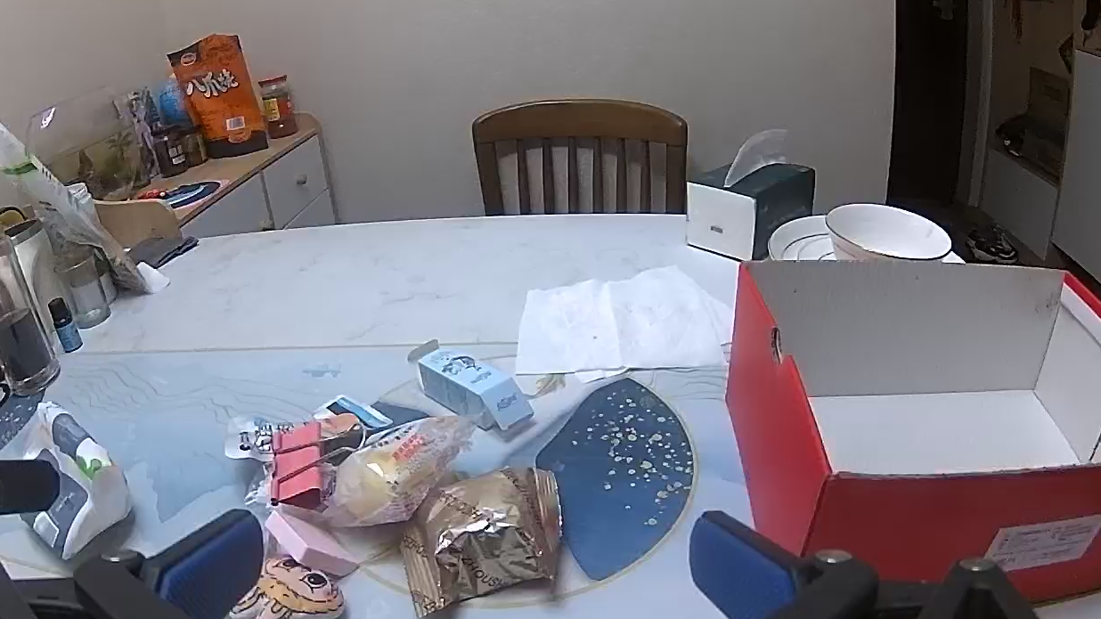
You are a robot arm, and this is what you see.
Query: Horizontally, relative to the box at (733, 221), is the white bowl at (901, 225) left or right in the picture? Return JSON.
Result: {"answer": "right"}
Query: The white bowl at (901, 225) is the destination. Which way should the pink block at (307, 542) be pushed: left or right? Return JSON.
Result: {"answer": "right"}
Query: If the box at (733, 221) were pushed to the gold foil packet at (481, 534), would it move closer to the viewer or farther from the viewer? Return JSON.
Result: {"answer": "closer"}
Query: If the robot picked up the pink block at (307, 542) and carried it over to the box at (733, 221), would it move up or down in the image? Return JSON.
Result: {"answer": "up"}
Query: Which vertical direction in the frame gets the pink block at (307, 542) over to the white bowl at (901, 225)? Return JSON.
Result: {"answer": "up"}
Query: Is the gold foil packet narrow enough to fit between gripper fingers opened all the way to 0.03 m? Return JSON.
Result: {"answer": false}
